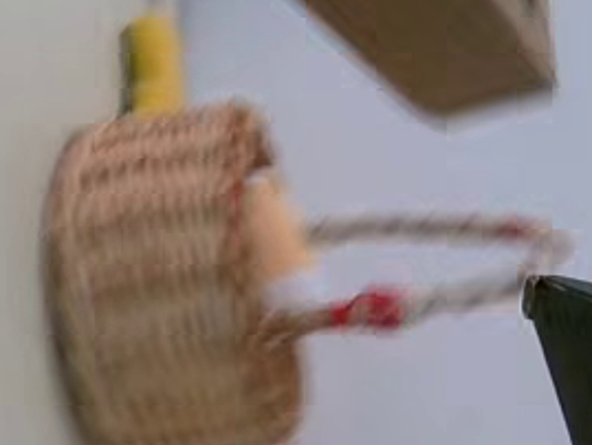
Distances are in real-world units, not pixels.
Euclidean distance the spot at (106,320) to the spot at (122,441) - 0.066 metres
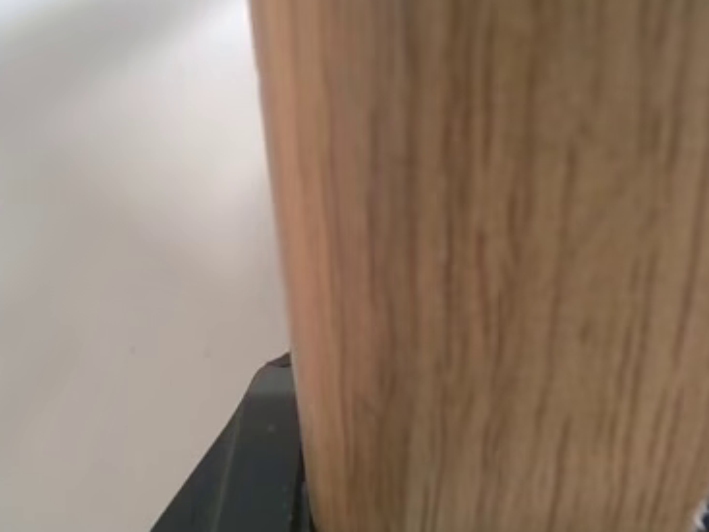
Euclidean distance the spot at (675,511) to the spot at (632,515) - 0.003 metres
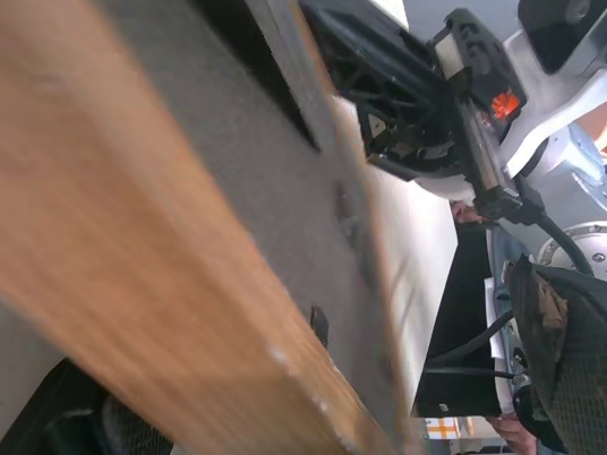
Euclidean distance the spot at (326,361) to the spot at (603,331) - 0.042 metres
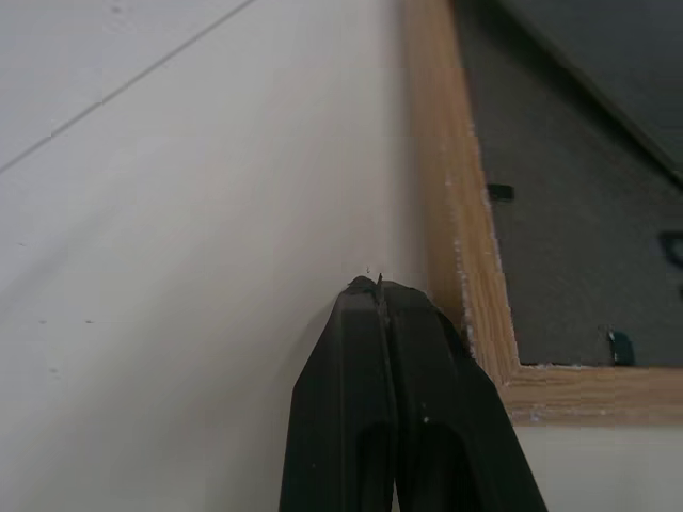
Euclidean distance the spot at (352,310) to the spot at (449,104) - 0.067 metres
